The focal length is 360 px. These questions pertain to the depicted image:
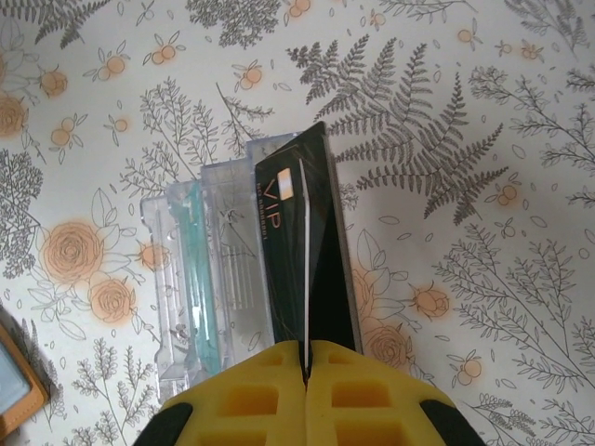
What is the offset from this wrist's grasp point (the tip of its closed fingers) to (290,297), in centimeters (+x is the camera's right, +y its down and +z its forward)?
(-0.5, -0.8, 4.1)

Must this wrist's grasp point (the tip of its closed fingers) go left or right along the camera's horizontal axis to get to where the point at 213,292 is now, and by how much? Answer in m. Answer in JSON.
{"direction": "left", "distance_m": 0.038}

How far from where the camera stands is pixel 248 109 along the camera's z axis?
9.32 inches

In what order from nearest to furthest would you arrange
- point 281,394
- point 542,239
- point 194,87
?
point 281,394 < point 542,239 < point 194,87

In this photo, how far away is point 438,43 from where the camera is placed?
23.6 centimetres

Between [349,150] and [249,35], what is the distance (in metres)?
0.10

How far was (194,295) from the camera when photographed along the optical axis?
8.87 inches

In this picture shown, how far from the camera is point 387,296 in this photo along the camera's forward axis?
0.22 meters

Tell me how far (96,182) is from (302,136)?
17.6 centimetres

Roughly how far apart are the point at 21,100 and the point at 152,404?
0.22 metres

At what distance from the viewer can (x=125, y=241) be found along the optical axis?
23.2 centimetres

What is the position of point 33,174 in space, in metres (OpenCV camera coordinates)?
(-0.178, -0.032, 0.239)

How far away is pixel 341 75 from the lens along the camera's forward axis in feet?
0.78

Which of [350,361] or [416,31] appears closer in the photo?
[350,361]

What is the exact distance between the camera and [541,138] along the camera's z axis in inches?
8.90

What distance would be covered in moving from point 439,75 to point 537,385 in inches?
7.82

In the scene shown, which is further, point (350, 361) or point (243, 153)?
point (243, 153)

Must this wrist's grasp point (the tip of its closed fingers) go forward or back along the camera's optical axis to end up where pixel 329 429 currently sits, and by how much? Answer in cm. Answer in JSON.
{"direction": "back", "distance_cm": 3.8}

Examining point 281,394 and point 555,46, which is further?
point 555,46

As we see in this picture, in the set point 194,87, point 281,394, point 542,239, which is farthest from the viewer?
point 194,87

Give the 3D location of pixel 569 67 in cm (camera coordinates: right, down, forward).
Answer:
(17.3, -10.0, 23.0)

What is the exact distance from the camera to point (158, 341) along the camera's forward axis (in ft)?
0.74

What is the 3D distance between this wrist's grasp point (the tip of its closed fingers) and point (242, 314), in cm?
6.9

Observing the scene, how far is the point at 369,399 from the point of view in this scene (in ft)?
0.23

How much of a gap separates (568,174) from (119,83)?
0.30m

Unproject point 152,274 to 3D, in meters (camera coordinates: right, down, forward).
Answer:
(-0.093, 0.033, 0.229)

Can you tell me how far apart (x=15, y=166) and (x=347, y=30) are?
0.24m
